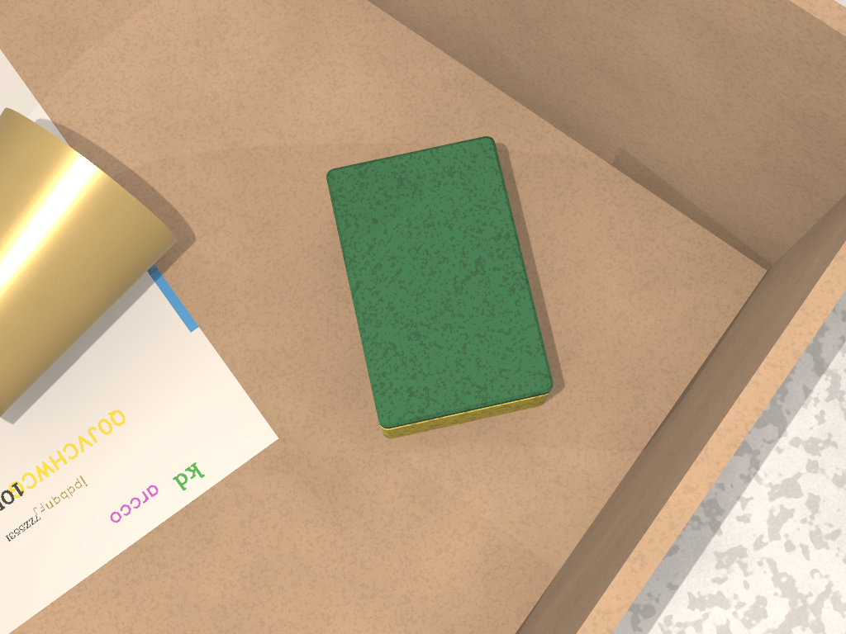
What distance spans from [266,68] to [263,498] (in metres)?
0.152

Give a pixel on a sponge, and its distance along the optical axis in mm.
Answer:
(439, 287), 436 mm

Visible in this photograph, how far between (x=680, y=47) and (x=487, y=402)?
12.6 centimetres

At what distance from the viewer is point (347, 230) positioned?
440 millimetres

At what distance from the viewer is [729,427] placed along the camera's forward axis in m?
0.294

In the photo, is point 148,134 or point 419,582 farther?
point 148,134

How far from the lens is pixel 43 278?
0.414 metres

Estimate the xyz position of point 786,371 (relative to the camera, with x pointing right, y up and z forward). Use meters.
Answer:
(0.078, -0.012, 0.296)

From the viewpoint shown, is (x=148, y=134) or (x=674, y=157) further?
(x=148, y=134)

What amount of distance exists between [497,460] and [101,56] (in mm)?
201

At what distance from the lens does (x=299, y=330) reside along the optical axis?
0.469 meters

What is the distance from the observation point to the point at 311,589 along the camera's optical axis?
0.452 metres

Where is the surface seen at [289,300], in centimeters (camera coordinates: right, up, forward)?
(-4.6, 0.6, 47.1)

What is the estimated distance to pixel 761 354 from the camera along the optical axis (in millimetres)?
309

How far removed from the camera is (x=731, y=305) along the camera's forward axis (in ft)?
1.540

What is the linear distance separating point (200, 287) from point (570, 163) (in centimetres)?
13.6

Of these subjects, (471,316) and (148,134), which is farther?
(148,134)

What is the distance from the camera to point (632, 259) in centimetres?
47.3
